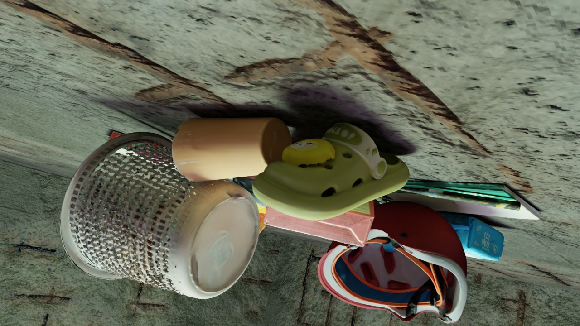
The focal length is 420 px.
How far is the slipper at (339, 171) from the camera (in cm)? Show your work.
Edge pixels: (266, 205), (389, 154)
Physical size parallel to the image plane ~ 13.4 cm
Size in pixels = sqrt((389 - 266)**2 + (205 - 154)**2) = 133 px
Depth = focal length * physical size / size in pixels = 420 * 13.4 / 133 = 42.3 cm
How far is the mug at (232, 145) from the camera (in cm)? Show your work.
Edge pixels: (172, 144), (292, 142)
Physical size parallel to the image plane ~ 13.5 cm
Size in pixels = sqrt((292 - 172)**2 + (144 - 142)**2) = 120 px
Depth = focal length * physical size / size in pixels = 420 * 13.5 / 120 = 47.2 cm
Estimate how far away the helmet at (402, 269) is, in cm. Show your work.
Edge pixels: (317, 267), (467, 267)
Physical size parallel to the image plane ~ 24.7 cm
Size in pixels = 467 - 317 = 150 px
Depth = focal length * physical size / size in pixels = 420 * 24.7 / 150 = 69.2 cm
